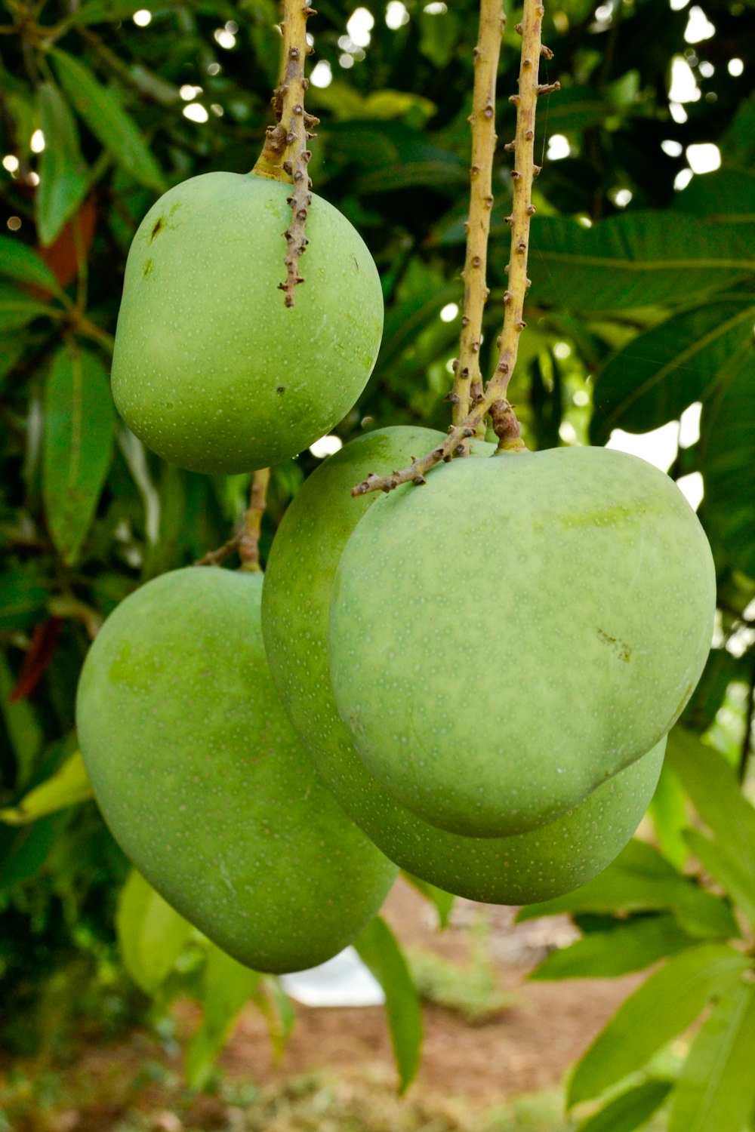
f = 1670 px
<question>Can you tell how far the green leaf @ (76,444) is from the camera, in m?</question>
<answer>I'd say 0.70 m.</answer>
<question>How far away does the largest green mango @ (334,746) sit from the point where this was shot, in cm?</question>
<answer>It's roughly 45 cm from the lens.</answer>
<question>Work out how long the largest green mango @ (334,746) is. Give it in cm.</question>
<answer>Approximately 12 cm.</answer>
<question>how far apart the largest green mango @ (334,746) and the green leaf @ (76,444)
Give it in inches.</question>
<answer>roughly 11 in</answer>
